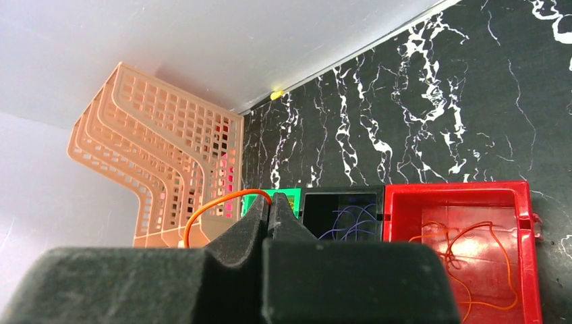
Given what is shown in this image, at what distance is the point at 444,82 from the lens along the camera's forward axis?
0.38 metres

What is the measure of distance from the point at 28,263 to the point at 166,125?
55.9cm

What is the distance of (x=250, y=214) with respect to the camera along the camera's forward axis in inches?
4.33

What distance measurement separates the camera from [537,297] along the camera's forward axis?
0.21 m

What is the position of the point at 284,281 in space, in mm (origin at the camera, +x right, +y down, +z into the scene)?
(0, 12, 31)

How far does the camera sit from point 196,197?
63.7 centimetres

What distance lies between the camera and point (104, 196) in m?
0.87

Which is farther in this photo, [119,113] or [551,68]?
[119,113]

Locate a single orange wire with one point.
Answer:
(214, 202)

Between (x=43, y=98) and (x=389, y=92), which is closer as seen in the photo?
(x=389, y=92)

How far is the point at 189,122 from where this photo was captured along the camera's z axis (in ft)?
1.90

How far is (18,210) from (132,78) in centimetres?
53.0

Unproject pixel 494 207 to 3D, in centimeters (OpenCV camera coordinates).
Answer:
(21.7, 4.4, 30.2)

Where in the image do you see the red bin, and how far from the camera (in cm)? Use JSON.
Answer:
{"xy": [529, 256], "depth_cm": 21.7}

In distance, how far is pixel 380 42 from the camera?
1.524 ft

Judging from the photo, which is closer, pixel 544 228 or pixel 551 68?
pixel 544 228

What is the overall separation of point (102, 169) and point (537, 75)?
2.774 feet

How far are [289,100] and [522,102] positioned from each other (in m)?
0.38

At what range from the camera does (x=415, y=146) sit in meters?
0.38

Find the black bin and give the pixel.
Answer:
(340, 202)
